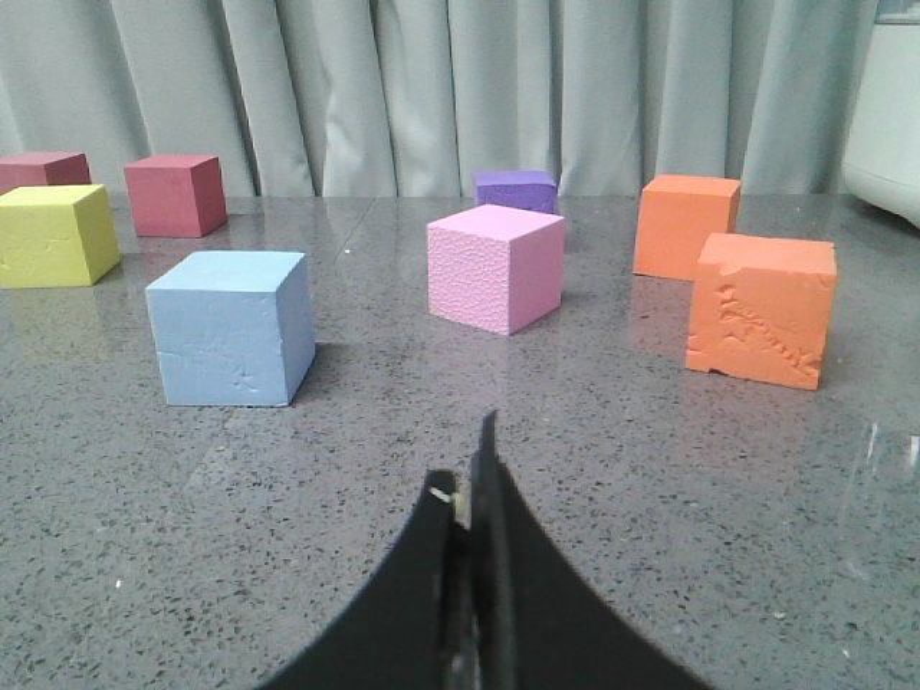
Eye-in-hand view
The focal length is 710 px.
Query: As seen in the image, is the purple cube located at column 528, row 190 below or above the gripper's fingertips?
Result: above
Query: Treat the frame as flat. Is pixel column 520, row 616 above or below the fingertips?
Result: below
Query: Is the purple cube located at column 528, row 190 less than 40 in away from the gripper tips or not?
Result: yes
